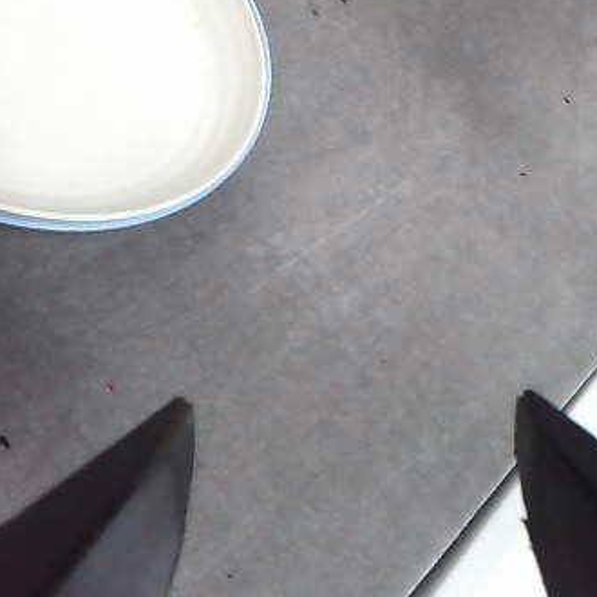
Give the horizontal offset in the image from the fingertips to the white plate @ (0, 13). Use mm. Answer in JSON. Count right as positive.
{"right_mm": -161}
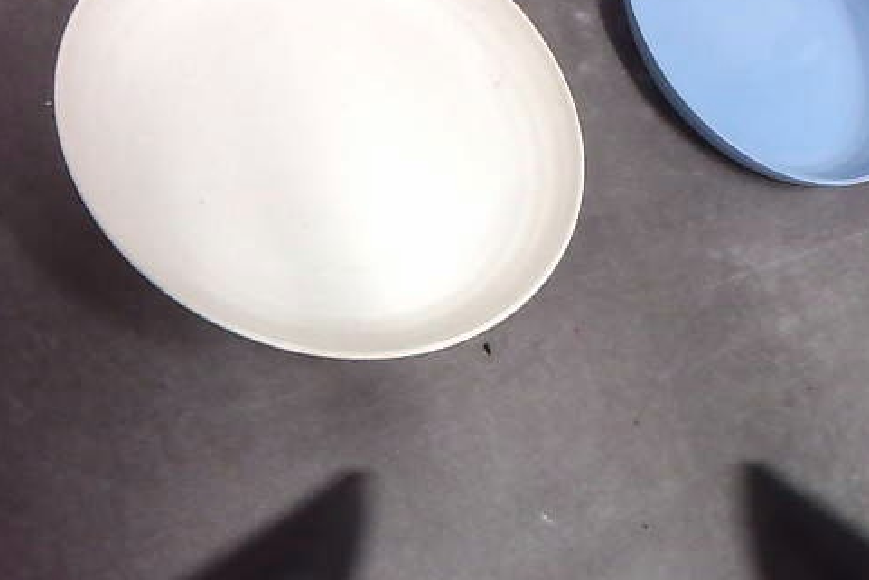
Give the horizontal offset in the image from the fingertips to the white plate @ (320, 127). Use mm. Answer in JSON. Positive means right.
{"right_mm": -100}
